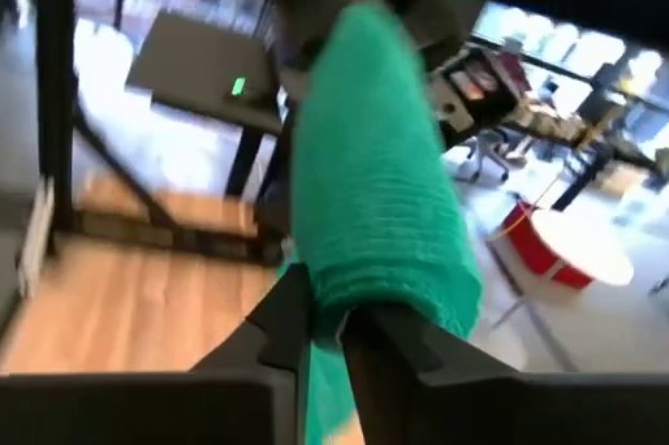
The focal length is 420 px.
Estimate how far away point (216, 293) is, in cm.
70.2
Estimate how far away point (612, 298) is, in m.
2.55
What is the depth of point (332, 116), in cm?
11.2
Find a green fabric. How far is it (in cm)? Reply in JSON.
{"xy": [379, 234], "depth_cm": 9.2}
